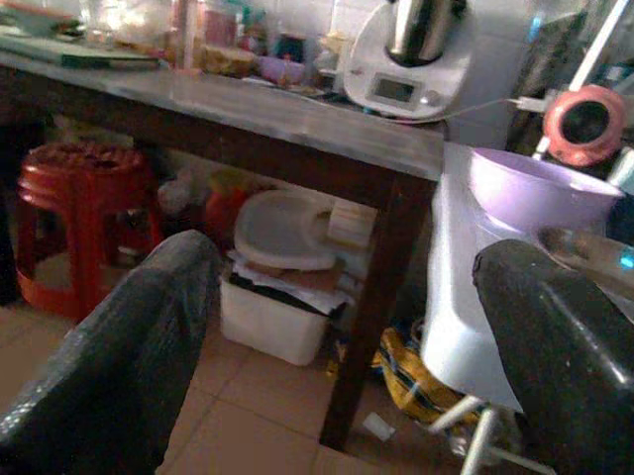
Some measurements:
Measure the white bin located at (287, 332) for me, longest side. I'd say 11.4 in.
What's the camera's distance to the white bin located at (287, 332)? The depth is 42.3 in.
